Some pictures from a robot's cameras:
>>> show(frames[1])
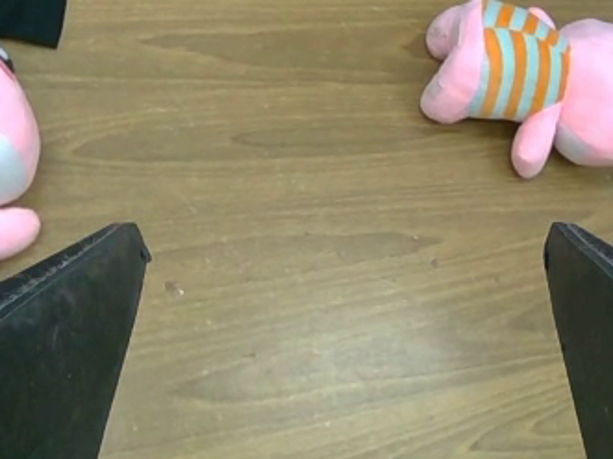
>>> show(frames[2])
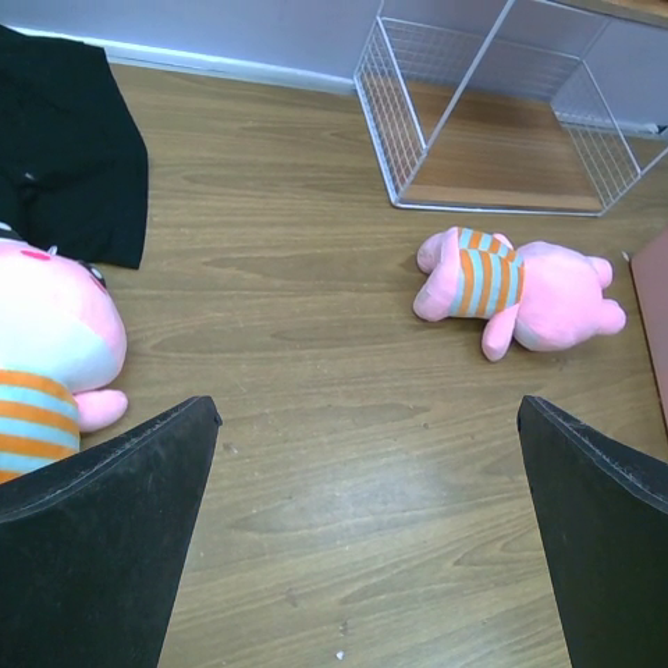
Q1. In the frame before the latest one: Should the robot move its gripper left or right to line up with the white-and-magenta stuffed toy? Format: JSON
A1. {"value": "right"}

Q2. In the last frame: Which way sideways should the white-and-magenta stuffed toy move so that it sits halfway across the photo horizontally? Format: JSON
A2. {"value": "left"}

